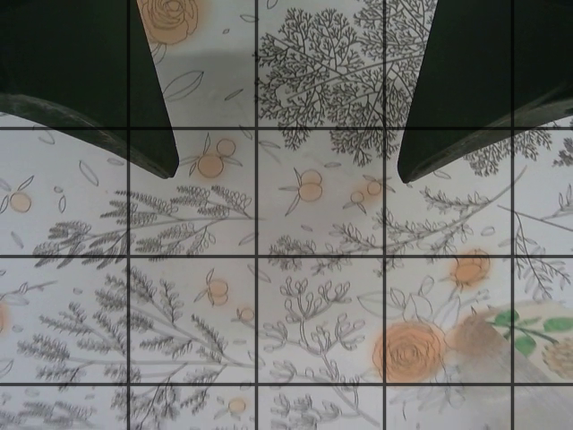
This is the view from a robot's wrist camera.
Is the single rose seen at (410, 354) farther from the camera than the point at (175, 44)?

yes

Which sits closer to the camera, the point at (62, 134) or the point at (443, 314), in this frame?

point at (62, 134)

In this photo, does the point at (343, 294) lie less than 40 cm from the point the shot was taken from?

yes

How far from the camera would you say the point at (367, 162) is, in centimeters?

16.5

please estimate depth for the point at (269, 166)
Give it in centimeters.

16.3

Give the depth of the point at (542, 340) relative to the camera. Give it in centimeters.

15.1

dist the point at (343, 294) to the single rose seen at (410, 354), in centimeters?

5.2

